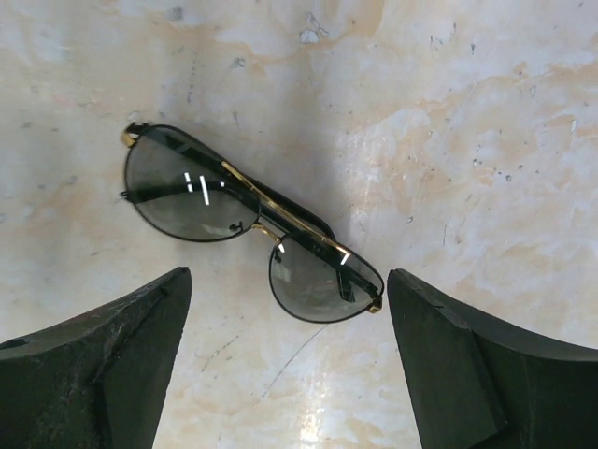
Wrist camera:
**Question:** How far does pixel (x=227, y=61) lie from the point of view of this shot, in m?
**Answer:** 0.159 m

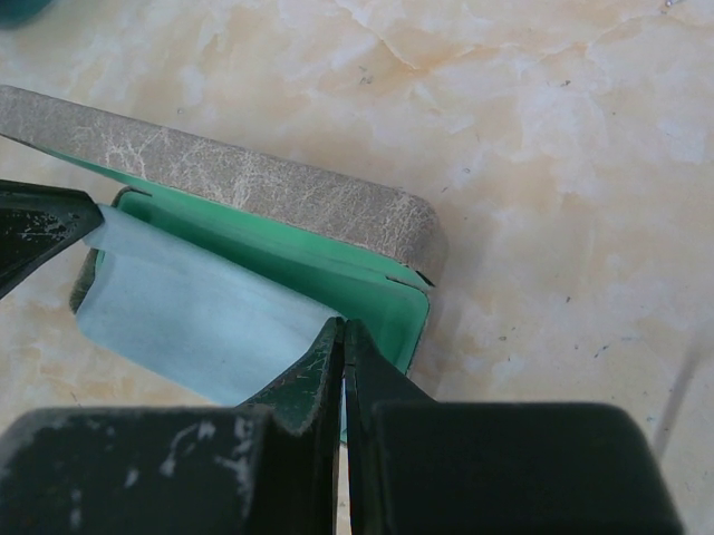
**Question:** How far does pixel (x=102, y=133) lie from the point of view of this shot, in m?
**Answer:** 0.129 m

